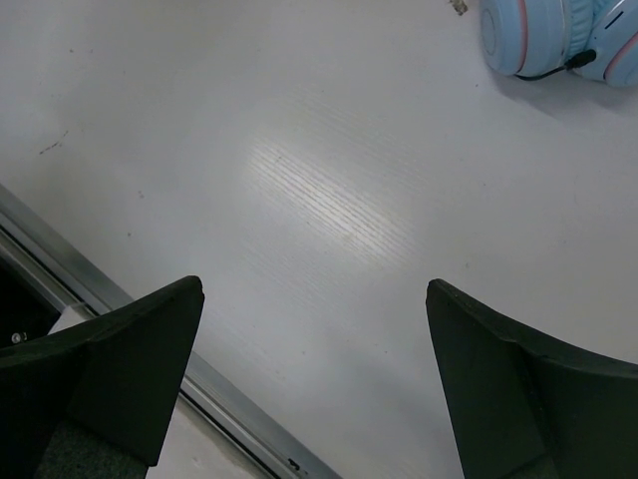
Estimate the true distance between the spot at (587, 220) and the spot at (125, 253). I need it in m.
0.401
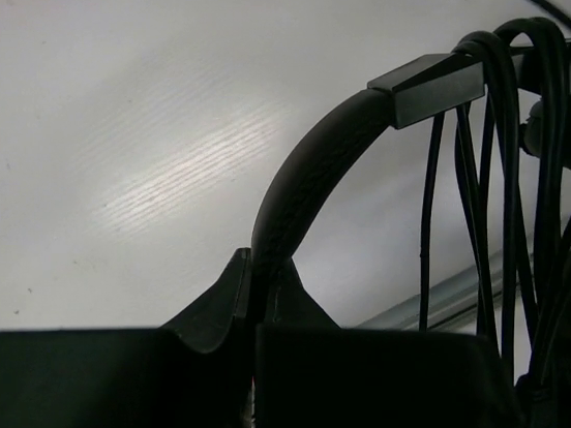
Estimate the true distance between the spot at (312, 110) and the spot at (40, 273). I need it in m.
0.274
